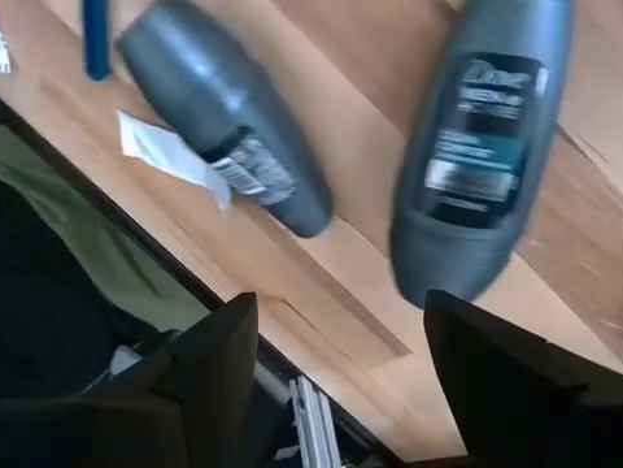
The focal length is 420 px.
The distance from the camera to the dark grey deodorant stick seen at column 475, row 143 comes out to 126 mm.
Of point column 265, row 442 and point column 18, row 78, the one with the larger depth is point column 265, row 442.
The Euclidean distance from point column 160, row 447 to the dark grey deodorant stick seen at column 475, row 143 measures 114 mm.
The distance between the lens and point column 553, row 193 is 160 mm.
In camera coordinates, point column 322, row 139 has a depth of 191 mm.
